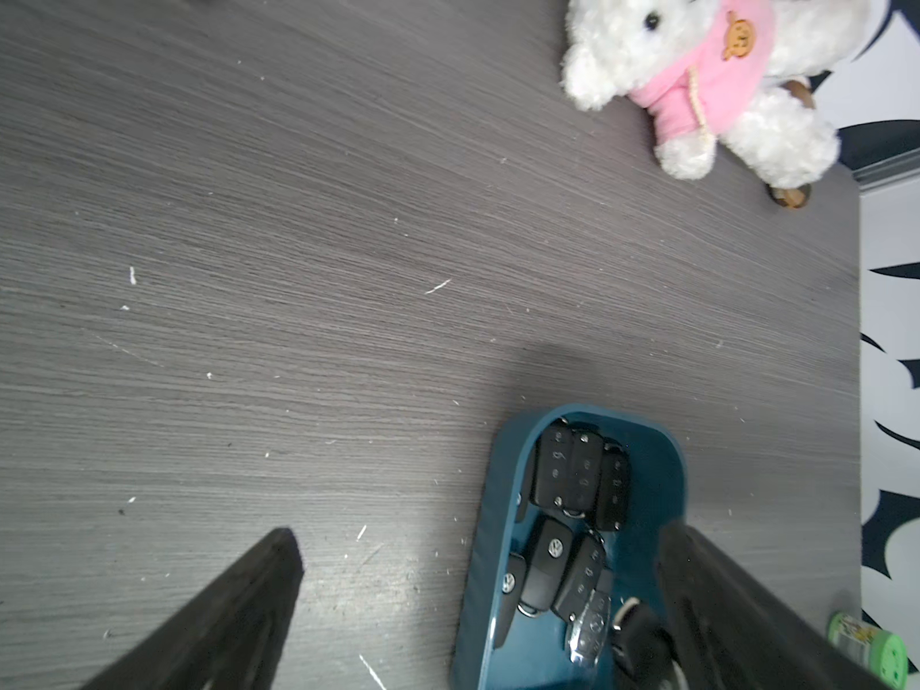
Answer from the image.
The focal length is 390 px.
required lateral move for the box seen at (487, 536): Right
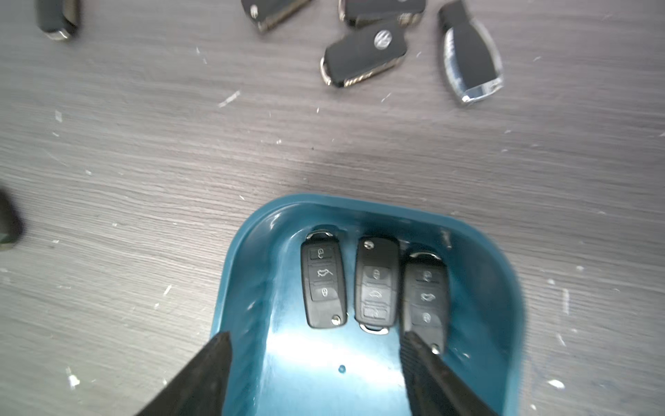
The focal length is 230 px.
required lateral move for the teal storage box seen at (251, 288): Left
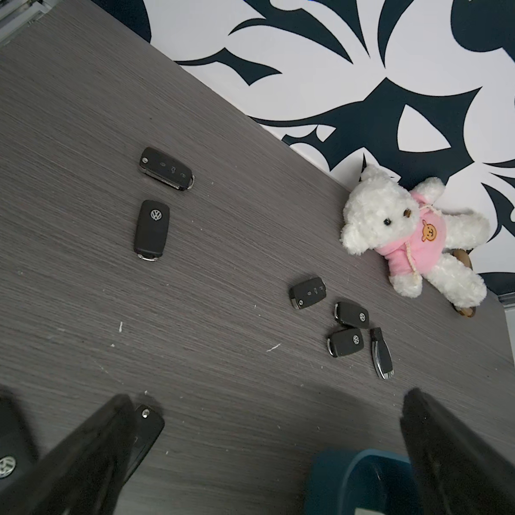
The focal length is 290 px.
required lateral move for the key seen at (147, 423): Left
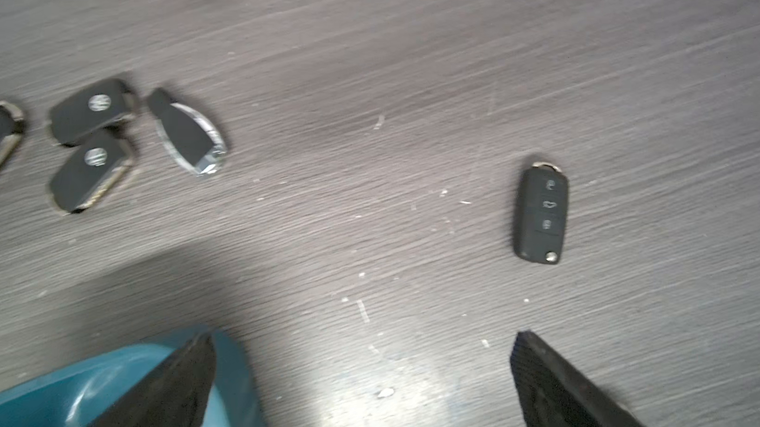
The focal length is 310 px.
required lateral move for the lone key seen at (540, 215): Right
